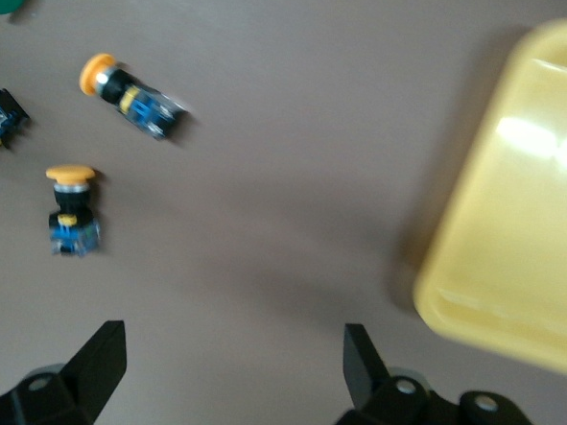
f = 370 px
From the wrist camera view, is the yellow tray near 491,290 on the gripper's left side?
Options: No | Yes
No

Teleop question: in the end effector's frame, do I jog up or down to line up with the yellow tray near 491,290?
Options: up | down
down

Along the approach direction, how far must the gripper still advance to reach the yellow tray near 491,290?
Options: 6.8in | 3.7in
6.8in

